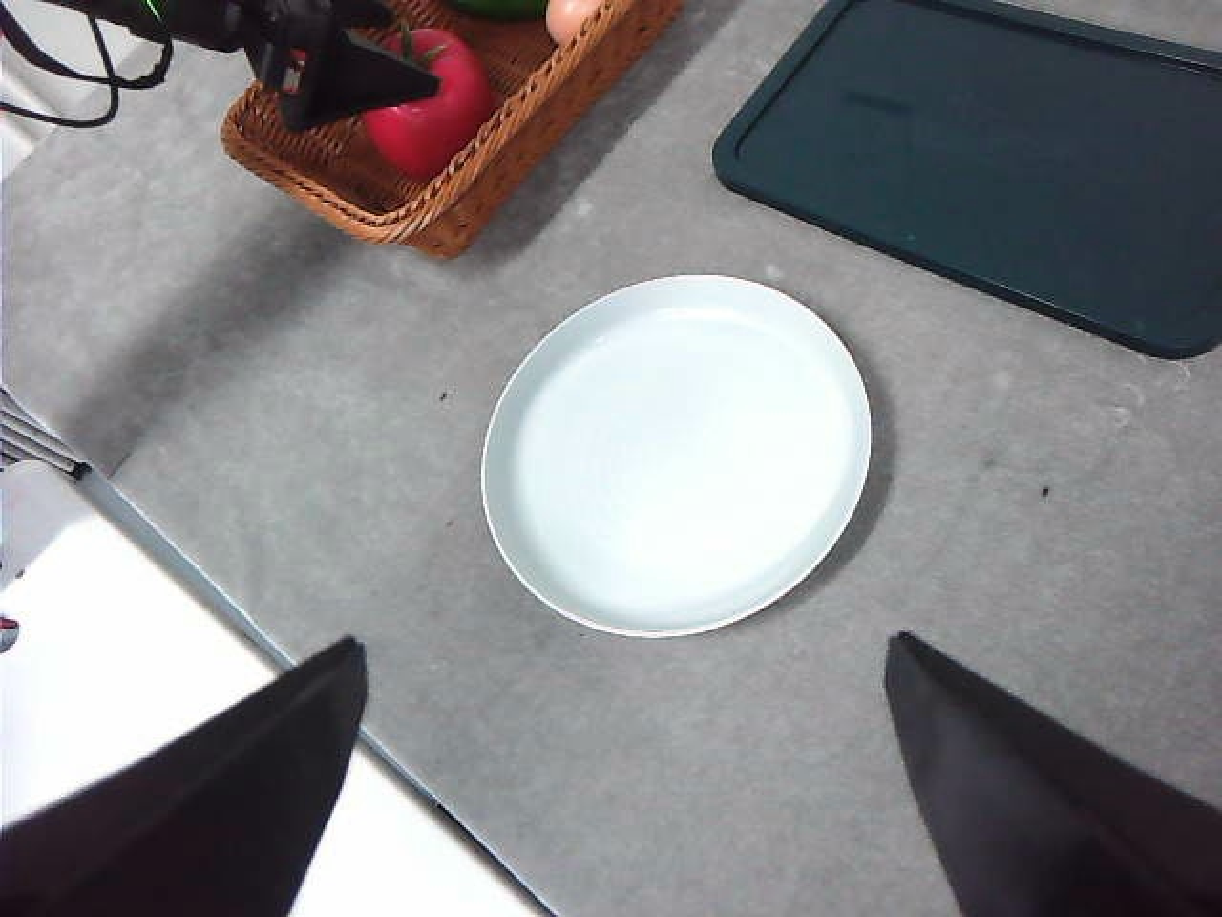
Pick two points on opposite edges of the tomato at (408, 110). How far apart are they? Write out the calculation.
Actual size ≈ 7.9 cm
Edge pixels: (374, 147), (469, 45)
Apparent size = √((469 - 374)² + (147 - 45)²) = 139 px
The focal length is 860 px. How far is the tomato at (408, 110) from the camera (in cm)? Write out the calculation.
Distance = focal length × actual size / apparent size = 860 × 7.9 / 139 = 48.9 cm
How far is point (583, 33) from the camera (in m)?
0.466
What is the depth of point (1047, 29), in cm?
45.1
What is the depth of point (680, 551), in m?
0.391
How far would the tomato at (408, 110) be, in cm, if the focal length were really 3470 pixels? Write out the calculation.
Distance = focal length × actual size / apparent size = 3470 × 7.9 / 139 = 197.2 cm
